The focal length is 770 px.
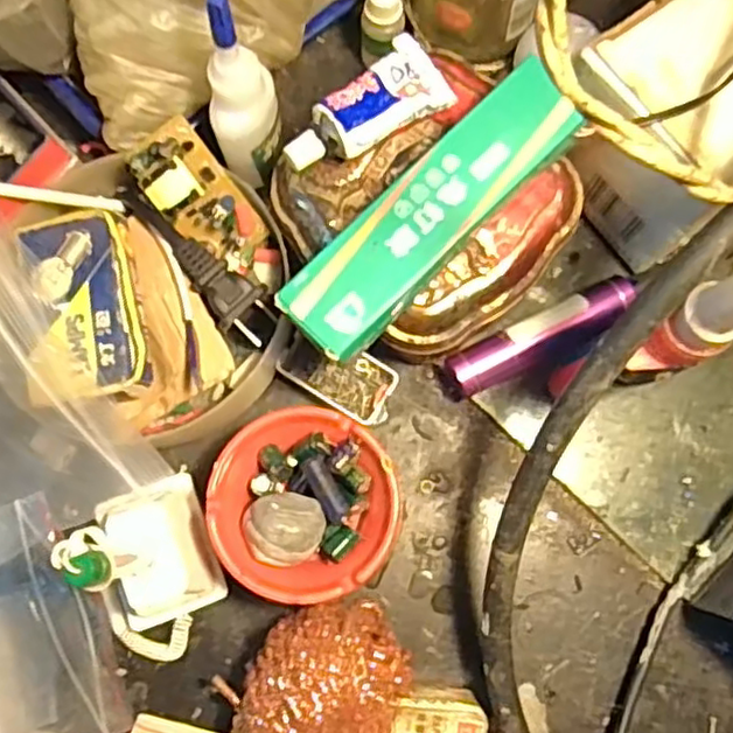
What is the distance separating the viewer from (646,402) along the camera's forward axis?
14.35 inches

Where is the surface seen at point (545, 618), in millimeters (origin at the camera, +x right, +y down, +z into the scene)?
(82, 115, 355)

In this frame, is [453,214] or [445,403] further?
[445,403]

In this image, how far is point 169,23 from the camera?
306mm

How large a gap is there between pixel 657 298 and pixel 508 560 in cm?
11.7

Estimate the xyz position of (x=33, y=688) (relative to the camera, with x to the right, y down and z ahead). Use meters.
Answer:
(-0.143, 0.138, 0.335)

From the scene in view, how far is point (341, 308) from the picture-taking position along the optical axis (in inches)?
11.32

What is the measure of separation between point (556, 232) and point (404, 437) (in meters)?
0.118

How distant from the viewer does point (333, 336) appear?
11.29 inches

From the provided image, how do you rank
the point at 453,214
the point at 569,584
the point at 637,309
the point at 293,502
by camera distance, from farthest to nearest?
the point at 569,584, the point at 293,502, the point at 453,214, the point at 637,309

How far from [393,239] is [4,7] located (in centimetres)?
18.8

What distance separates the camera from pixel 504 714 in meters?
0.321

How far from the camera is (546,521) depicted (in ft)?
1.184

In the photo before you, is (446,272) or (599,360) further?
(446,272)

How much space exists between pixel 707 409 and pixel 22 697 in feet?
1.097

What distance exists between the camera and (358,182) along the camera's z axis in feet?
1.072

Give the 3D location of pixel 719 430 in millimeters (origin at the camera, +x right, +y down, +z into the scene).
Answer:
(168, 30, 365)

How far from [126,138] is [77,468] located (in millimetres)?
152

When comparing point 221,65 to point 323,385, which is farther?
point 323,385

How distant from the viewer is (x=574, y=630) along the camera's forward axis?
35.4cm

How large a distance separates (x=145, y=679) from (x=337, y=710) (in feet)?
0.329

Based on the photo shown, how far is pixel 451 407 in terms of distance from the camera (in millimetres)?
370

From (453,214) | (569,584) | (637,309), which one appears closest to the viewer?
(637,309)
